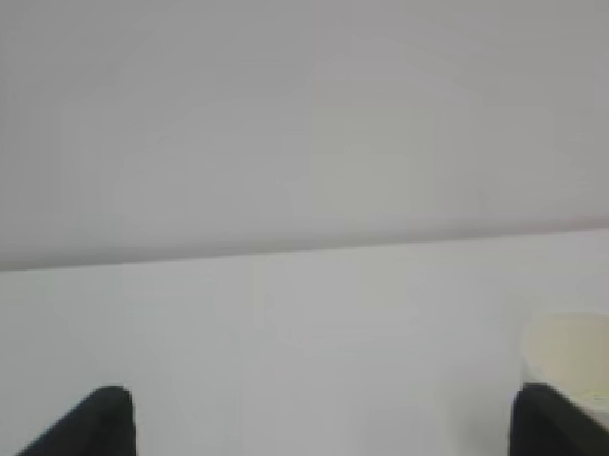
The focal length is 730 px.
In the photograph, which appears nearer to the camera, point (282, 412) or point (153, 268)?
point (282, 412)

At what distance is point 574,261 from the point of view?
70.3cm

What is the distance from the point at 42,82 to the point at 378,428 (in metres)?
0.388

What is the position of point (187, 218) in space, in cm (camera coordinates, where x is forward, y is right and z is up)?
(70.4, -11.3, 0.9)

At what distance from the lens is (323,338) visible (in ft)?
1.998

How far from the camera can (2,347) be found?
60.0 centimetres

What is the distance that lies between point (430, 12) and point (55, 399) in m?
0.430

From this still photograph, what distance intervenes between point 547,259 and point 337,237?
206 mm

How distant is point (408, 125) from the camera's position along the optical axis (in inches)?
26.55

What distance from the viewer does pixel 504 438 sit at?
1.695 ft

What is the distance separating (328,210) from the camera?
718mm

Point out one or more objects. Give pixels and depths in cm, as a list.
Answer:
- paper cup (597,367): 46.8 cm

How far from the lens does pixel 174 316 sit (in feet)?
2.079

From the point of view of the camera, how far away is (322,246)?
741 mm

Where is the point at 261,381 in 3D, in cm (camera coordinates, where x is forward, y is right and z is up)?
(56.6, -3.4, -12.0)

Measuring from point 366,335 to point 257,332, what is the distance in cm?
9.3
